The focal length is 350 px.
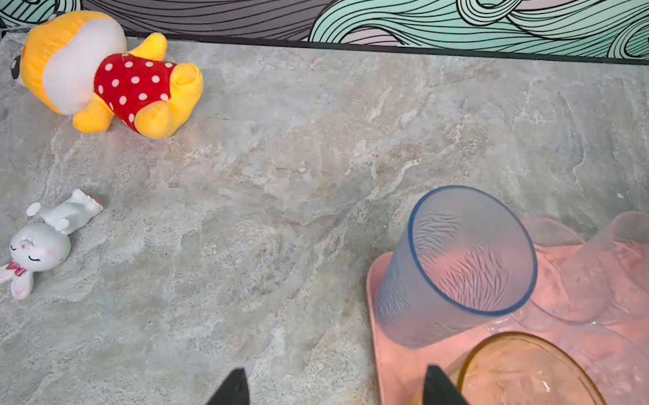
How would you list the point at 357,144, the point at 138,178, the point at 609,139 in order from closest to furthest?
1. the point at 138,178
2. the point at 357,144
3. the point at 609,139

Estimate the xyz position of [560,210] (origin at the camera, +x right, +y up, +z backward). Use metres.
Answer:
(0.287, -0.009, -0.420)

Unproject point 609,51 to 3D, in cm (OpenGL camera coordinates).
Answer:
(52.9, 26.3, -61.9)

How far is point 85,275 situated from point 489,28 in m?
0.644

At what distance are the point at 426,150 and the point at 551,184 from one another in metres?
0.164

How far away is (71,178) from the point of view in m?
0.380

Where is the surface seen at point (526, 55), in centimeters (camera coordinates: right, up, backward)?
(34.9, 23.8, -58.2)

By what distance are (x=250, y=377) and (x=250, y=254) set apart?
103 millimetres

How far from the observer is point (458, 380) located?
182 millimetres

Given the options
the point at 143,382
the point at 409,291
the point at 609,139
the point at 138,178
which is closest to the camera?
the point at 409,291

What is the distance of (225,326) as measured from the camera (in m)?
0.323

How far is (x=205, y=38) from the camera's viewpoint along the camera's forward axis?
539 millimetres

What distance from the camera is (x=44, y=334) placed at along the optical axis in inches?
12.10

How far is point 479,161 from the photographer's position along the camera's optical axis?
446 mm

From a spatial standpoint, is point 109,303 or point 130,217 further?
point 130,217

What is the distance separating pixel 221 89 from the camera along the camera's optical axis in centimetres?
46.4

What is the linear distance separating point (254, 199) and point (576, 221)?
0.382 m

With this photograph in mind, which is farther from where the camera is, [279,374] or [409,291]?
[279,374]

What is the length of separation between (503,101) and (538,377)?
415 millimetres

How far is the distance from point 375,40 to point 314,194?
0.314m

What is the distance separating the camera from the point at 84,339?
1.012 ft

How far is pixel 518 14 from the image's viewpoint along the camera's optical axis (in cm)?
55.1

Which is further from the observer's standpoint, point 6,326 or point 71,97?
point 71,97
